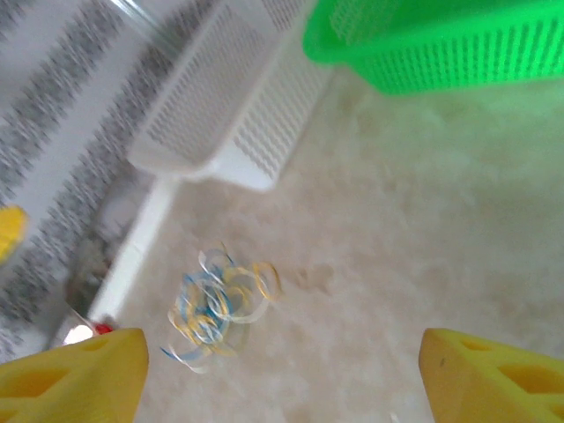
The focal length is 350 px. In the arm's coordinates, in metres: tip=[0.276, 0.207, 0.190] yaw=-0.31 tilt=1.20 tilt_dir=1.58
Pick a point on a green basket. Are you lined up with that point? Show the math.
Green basket: at (408, 46)
Where the gripper would land if lowered vertically: (470, 411)
Gap right in the image ≈ 0.052 m (measured parallel to the ground, though from here the point appears left of the landing spot)
Gap up in the image ≈ 0.217 m
Image right, in the arm's axes = (cos(yaw), sin(yaw)) = (cos(-0.31), sin(-0.31)) = (0.952, -0.305)
Image up, in the arm's axes = (-sin(yaw), cos(yaw)) = (0.305, 0.952)
Move = gap right × image right + gap up × image up = 0.052 × (0.952, -0.305) + 0.217 × (0.305, 0.952) = (0.116, 0.191) m
New position = tip + move = (0.276, 0.207) + (0.116, 0.191) = (0.392, 0.398) m
Distance to move = √(0.116² + 0.191²) = 0.223 m
Lined up (within 0.02 m)? 0.223 ≥ 0.02, so no
